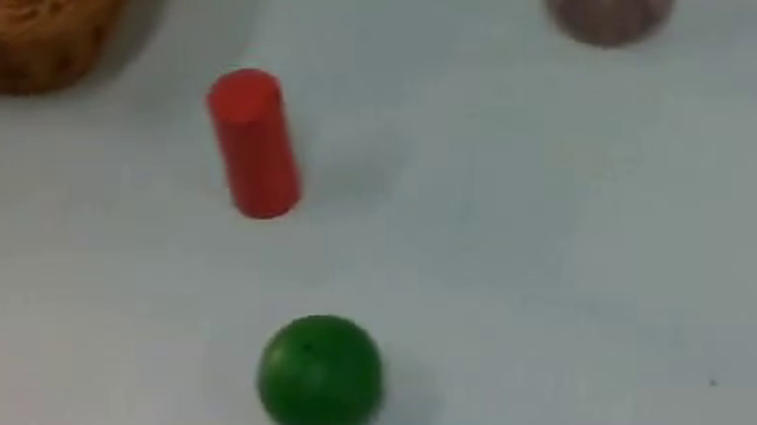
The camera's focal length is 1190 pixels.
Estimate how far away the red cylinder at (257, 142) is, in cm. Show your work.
Actual span ~ 2.6 cm
Opposite edges: (221, 150), (286, 137)
Span in the image = sqrt((286 - 221)**2 + (150 - 137)**2) = 66 px
Distance = focal length * actual span / span in the image = 1190 * 2.6 / 66 = 46.9 cm
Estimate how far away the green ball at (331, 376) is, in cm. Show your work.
Actual span ~ 4.3 cm
Opposite edges: (257, 376), (381, 376)
Span in the image = 381 - 257 = 124 px
Distance = focal length * actual span / span in the image = 1190 * 4.3 / 124 = 41.3 cm
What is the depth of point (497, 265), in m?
0.48
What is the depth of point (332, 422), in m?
0.41
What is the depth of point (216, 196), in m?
0.51
